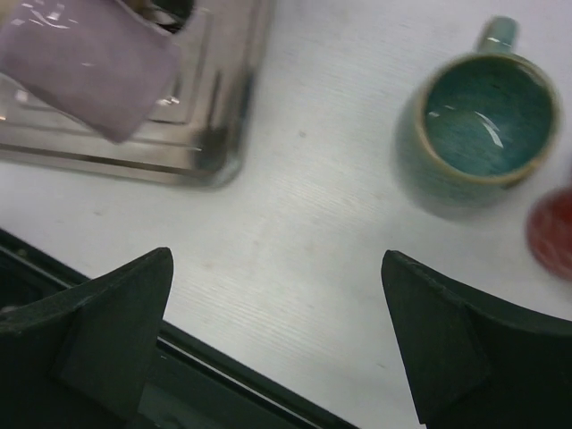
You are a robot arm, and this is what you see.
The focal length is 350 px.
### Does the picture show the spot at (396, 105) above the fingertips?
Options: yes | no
yes

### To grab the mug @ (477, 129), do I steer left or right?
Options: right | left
right

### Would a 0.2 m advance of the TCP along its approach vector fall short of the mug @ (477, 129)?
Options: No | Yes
No

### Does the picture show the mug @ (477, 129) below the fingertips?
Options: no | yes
no

